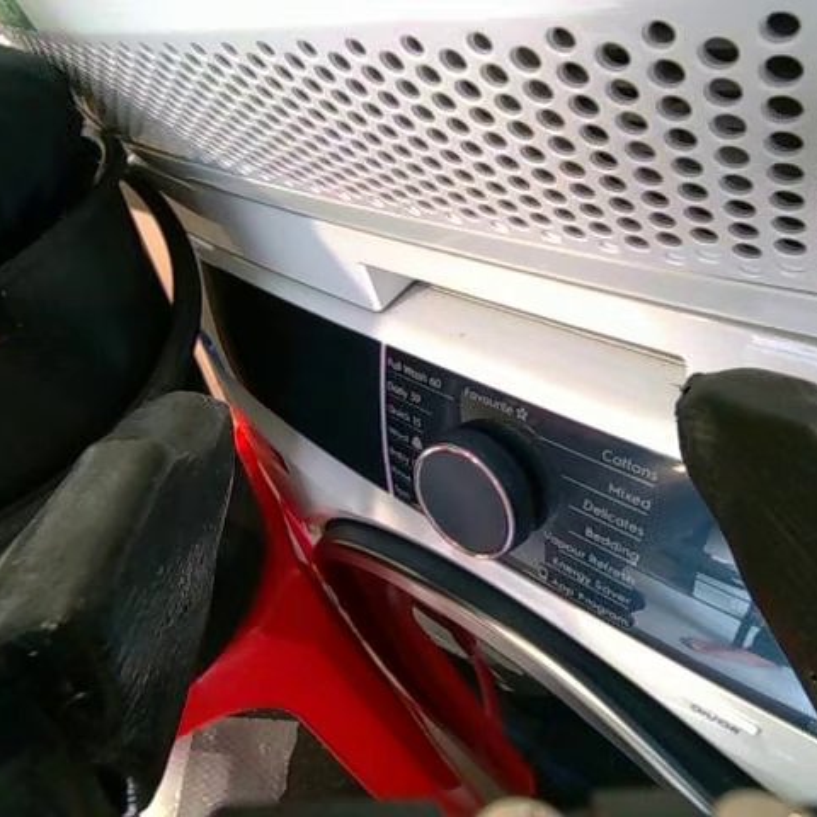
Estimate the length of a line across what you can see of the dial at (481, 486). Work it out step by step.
Actual span ≈ 4.7 cm
Opposite edges: (444, 435), (521, 541)
Apparent span = √((521 - 444)² + (541 - 435)²) = 131 px
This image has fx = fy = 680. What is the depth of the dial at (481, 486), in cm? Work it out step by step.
Distance = focal length × actual span / apparent span = 680 × 4.7 / 131 = 24.4 cm
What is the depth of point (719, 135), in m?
0.108
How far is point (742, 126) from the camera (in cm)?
10.6
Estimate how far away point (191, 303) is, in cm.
33.0
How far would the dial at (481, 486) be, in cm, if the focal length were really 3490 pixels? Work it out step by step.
Distance = focal length × actual span / apparent span = 3490 × 4.7 / 131 = 125.2 cm
